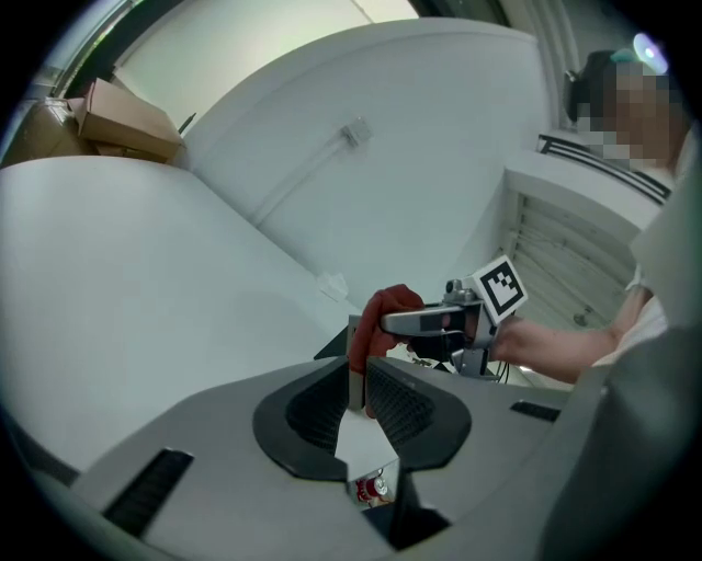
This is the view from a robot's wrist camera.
**Question:** which one closer to camera, the surface at (342,137) or the surface at (482,145)?
**Answer:** the surface at (342,137)

**Question:** which one closer to camera, the surface at (350,289) or the surface at (292,228)?
**Answer:** the surface at (292,228)

**Question:** which one closer to camera, the surface at (415,237) or the surface at (280,355)?
**Answer:** the surface at (280,355)

**Question:** What distance is the surface at (378,225) from the camera at?
**Answer:** roughly 0.782 metres

**Question:** What's the as-the-crow-flies distance from the surface at (280,355) to the surface at (342,137)?
**Answer:** roughly 0.695 metres

**Question:** Give an estimate of the distance between the surface at (350,289) and the surface at (292,228).
**Answer:** roughly 0.468 metres

